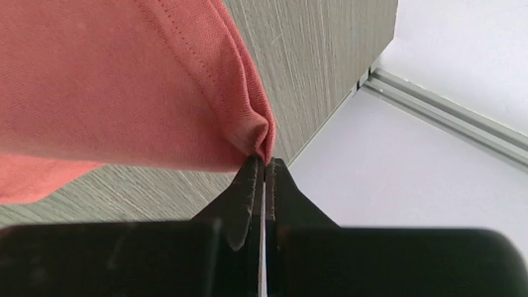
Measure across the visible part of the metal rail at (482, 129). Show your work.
Physical span ≈ 3.4 cm
Opposite edges: (477, 141), (489, 118)
Span in pixels = √((489 − 477)² + (141 − 118)²) = 26 px
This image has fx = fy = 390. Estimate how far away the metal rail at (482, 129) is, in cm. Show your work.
Depth = focal length × physical span ÷ span in pixels = 390 × 3.4 ÷ 26 = 51.0 cm
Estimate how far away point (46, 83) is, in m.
0.145
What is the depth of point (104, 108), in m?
0.158
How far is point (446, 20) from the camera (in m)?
0.442
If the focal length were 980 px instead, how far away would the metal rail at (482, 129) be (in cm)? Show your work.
Depth = focal length × physical span ÷ span in pixels = 980 × 3.4 ÷ 26 = 128.2 cm
